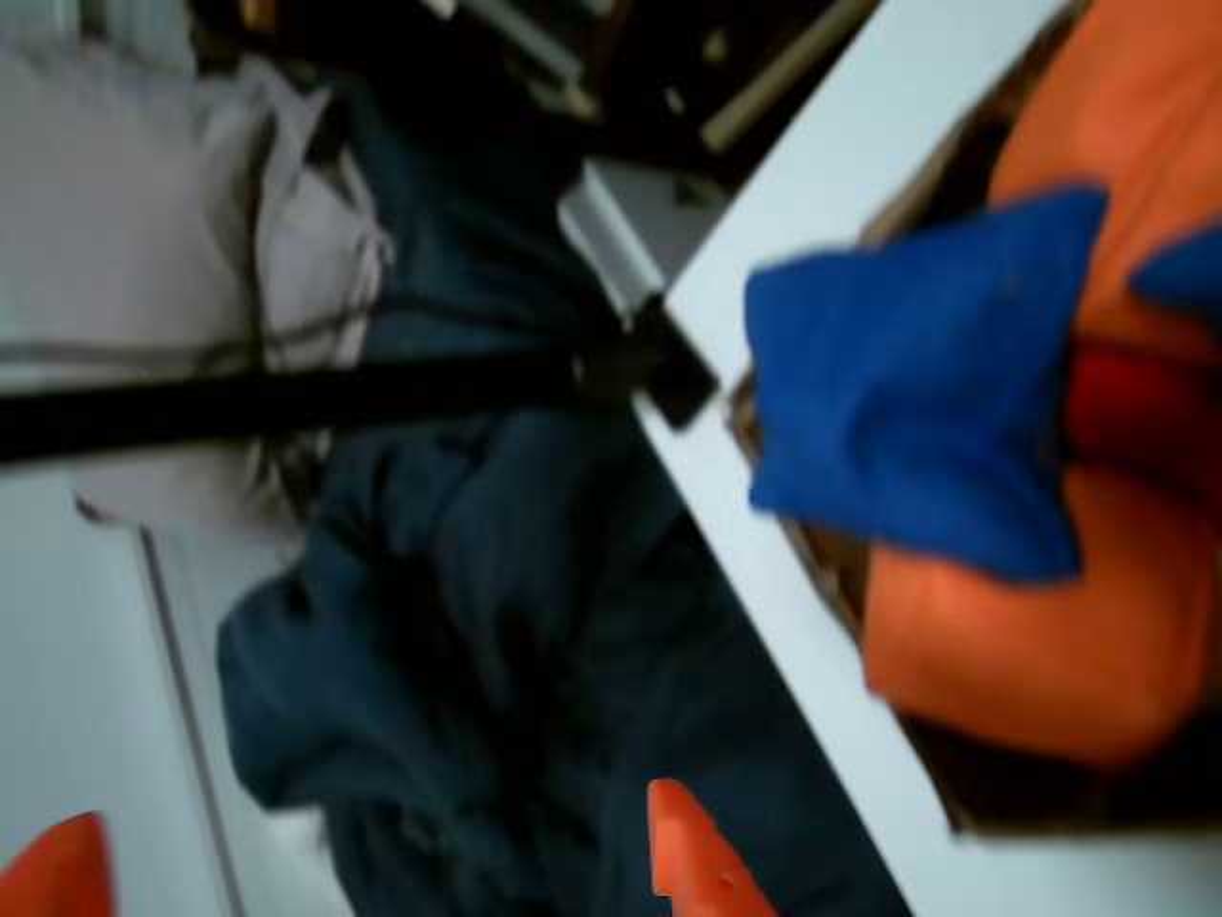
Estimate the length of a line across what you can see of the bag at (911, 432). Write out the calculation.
Physical size ≈ 6.6 cm
Endpoints: (902, 549), (927, 231)
Size in the image = sqrt((927 - 902)^2 + (549 - 231)^2) = 319 px
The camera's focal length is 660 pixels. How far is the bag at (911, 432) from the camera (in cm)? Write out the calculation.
Distance from the camera = focal length * physical size / size in the image = 660 * 6.6 / 319 = 13.7 cm
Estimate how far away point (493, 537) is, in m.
0.488
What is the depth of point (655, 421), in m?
0.309
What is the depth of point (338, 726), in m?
0.532
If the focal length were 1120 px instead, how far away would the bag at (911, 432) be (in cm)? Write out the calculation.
Distance from the camera = focal length * physical size / size in the image = 1120 * 6.6 / 319 = 23.2 cm
